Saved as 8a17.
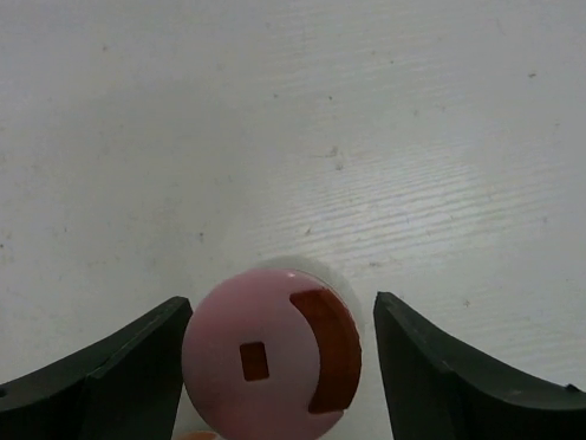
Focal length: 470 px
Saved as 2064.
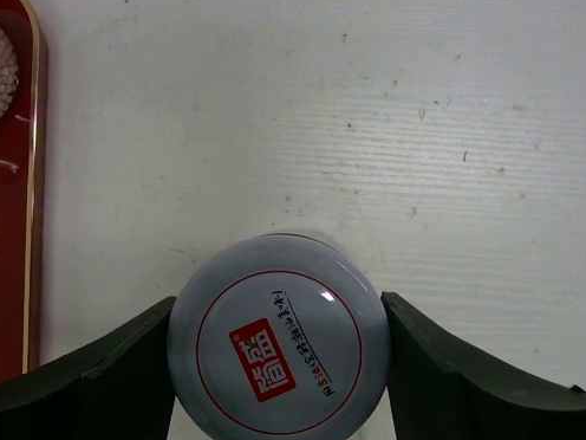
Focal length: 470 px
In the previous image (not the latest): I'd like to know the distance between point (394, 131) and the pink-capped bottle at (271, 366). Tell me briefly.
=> About 152 millimeters, straight-line.
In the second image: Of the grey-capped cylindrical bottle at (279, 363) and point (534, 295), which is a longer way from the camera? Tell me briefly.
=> Point (534, 295), by depth.
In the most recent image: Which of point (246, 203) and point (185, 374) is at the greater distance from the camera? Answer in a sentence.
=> Point (246, 203), it's more distant.
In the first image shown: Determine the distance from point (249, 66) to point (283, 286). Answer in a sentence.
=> They're about 156 millimeters apart.
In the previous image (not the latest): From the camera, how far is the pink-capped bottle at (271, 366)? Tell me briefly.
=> Around 117 millimeters.
